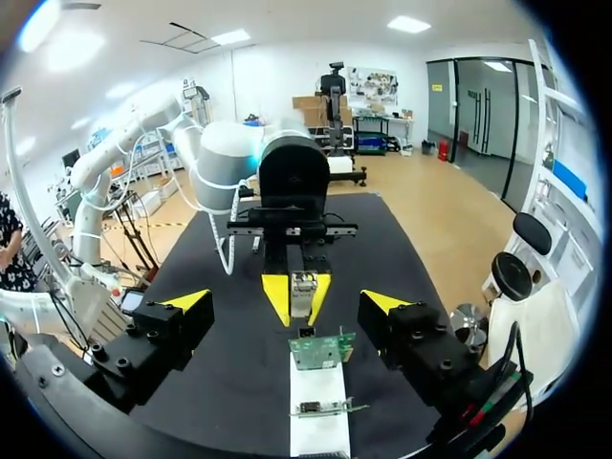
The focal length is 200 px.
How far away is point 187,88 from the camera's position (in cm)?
275.2

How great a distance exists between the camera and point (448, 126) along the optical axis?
2863 millimetres

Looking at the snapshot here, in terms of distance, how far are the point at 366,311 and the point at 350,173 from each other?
2.34 meters

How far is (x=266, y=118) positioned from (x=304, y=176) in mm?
3633

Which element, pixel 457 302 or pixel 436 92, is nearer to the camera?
pixel 457 302

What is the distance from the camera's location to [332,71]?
169.3cm

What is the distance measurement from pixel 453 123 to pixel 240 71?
4.16 metres

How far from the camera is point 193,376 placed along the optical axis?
9.39 inches

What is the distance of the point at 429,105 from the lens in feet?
10.45

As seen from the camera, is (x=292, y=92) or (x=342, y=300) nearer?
(x=342, y=300)

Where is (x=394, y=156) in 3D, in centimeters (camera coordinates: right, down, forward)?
(191.6, -126.5, 333.8)

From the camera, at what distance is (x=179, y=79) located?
2692 mm

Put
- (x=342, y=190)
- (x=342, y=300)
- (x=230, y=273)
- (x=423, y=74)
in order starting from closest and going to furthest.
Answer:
(x=342, y=300) → (x=230, y=273) → (x=342, y=190) → (x=423, y=74)

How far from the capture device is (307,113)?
9.676ft

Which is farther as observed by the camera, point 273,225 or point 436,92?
point 436,92

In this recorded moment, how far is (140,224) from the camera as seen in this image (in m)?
2.30

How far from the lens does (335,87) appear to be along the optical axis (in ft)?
5.78

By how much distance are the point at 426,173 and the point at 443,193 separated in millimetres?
685

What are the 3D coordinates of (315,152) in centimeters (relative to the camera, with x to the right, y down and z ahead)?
(2.0, -6.6, 17.9)

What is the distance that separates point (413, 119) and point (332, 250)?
4494 millimetres

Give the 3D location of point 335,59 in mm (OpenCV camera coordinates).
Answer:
(753, -2940, 2691)

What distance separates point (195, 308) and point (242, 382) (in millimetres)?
256

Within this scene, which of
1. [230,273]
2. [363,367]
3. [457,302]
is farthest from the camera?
[457,302]
